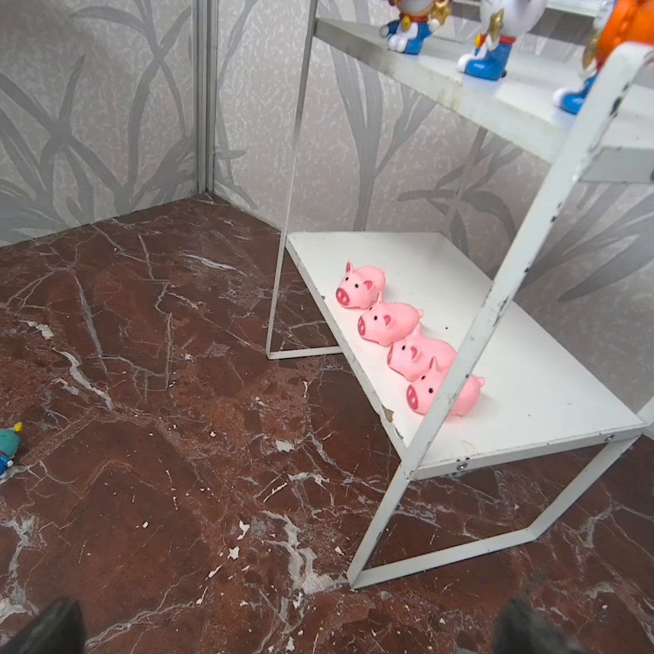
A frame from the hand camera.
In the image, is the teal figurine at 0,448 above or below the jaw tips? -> In the image, the teal figurine at 0,448 is above the jaw tips.
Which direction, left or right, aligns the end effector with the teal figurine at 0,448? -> From what I can see, left.
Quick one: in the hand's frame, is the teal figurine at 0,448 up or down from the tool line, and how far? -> The gripper should go 0.147 m down.
